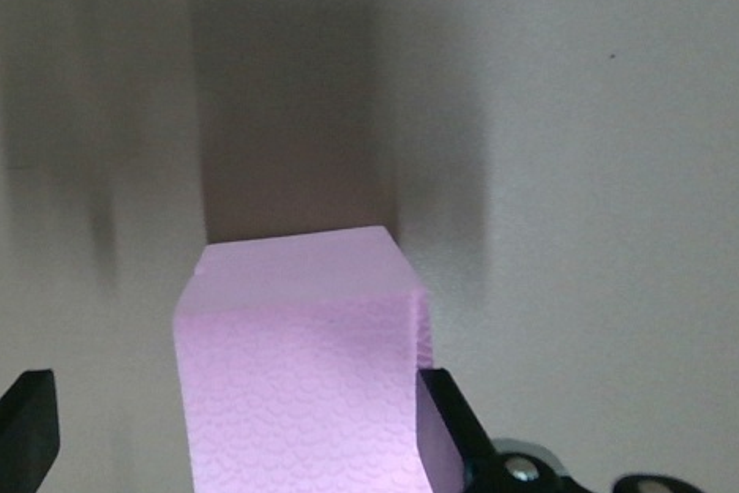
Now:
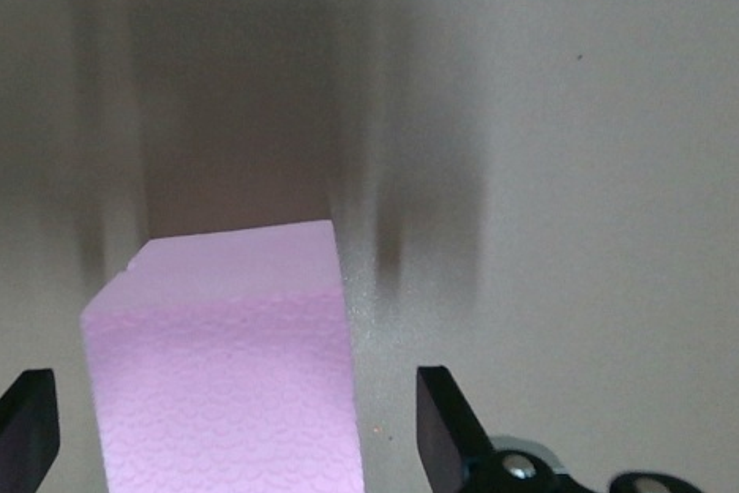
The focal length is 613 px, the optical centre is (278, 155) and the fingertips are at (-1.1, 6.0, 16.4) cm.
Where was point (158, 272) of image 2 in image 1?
[234, 276]
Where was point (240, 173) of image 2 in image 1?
[287, 174]
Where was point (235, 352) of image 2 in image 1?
[321, 352]
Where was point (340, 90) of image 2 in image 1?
[376, 90]
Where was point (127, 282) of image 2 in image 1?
[205, 284]
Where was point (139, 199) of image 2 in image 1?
[196, 203]
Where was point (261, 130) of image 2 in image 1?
[303, 131]
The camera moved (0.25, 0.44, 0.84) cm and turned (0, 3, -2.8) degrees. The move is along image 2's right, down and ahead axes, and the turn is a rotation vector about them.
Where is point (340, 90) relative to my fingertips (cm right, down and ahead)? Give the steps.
Match in image 1: (376, 90)
Lens distortion: small
With the camera's turn undone = (376, 90) rotated by (0, -3, 2.8) degrees = (346, 95)
Disparity in x = 346 - 340 = 6 px, too small to triangulate
Depth by eye ~ 18.6 cm
Right of the camera = (x - centre x) * depth / focal length = (340 - 278) * 18.6 / 613 = 1.9 cm
Down from the camera = (y - centre y) * depth / focal length = (90 - 155) * 18.6 / 613 = -2.0 cm
Offset = (right, down, depth) - fingertips = (1.9, -2.0, 18.6) - (-1.1, 6.0, 16.4) = (3.0, -8.0, 2.2) cm
Would closing now pinch that exact spot? no
